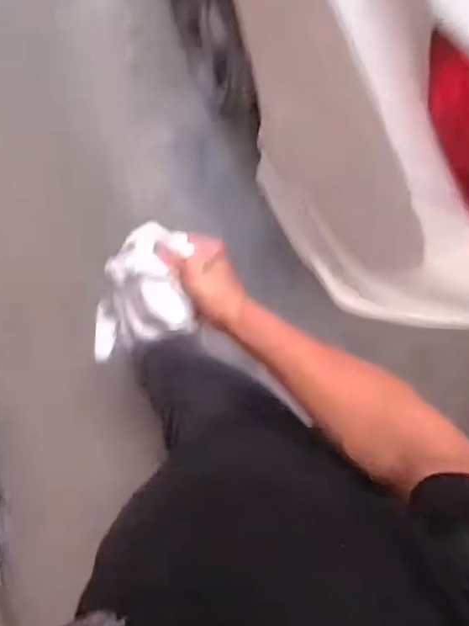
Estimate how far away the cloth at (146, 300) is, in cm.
70.2
